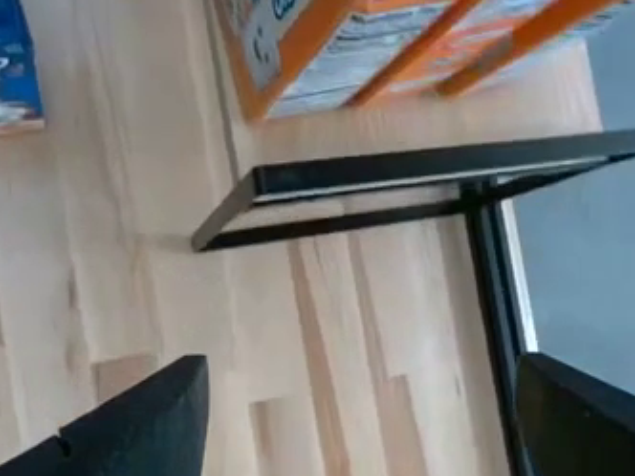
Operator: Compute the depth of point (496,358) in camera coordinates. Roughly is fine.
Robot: Roughly 0.45 metres.
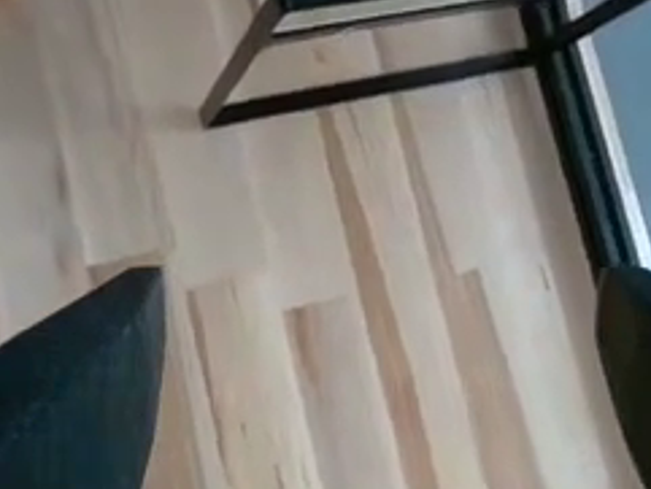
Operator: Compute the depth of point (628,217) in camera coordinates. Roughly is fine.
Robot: Roughly 0.51 metres.
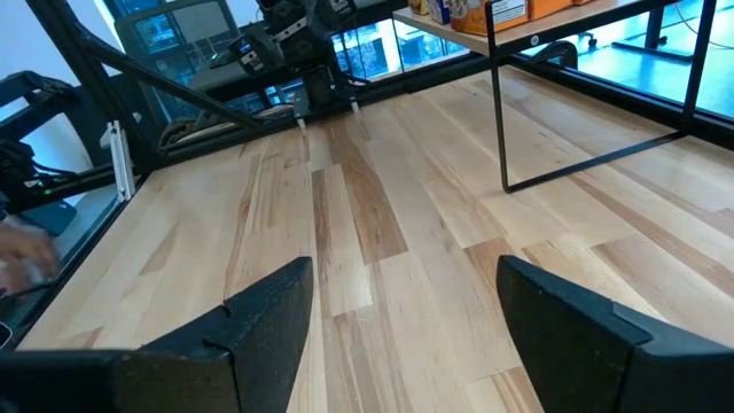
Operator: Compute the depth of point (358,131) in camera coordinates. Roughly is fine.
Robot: Roughly 0.63 metres.
